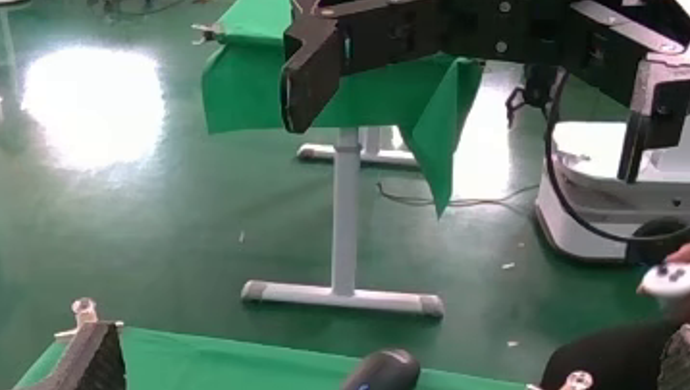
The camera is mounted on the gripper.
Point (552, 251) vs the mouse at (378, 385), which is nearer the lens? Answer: The mouse at (378, 385).
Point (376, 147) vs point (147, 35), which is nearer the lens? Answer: Point (376, 147).
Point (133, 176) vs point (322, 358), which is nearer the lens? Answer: Point (322, 358).
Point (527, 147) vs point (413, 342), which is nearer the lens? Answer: Point (413, 342).
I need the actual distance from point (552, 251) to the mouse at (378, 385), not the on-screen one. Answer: 1.7 m.
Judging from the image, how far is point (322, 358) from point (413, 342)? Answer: 1.2 m.
